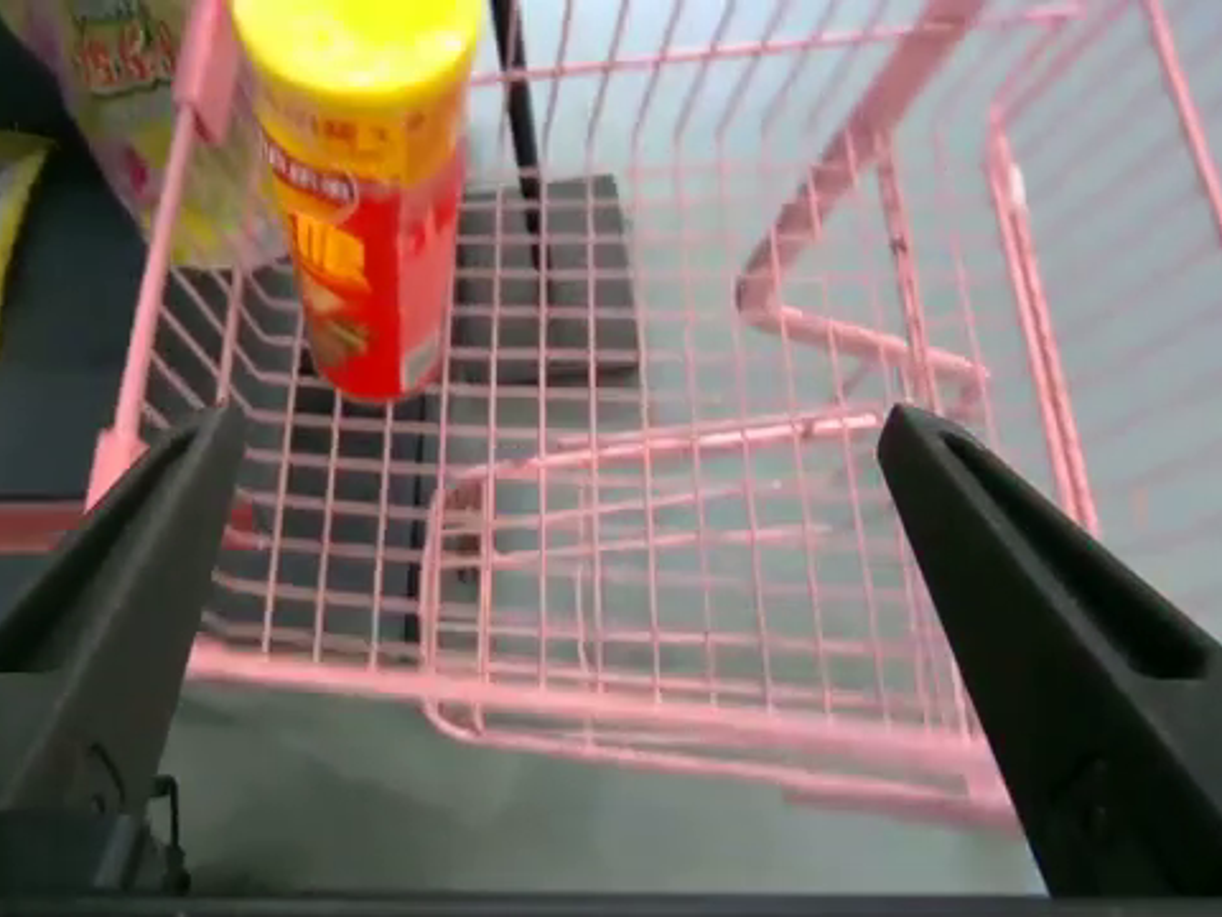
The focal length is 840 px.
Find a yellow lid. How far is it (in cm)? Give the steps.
Pixel: (362, 52)
Opposite edges: (248, 53), (472, 53)
Size in pixels = 472 − 248 = 224 px
Real size ≈ 5.9 cm
Distance = focal length × real size / size in pixels = 840 × 5.9 / 224 = 22.1 cm
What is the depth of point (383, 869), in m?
0.895
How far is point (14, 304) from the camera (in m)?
0.581
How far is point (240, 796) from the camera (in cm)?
93.4
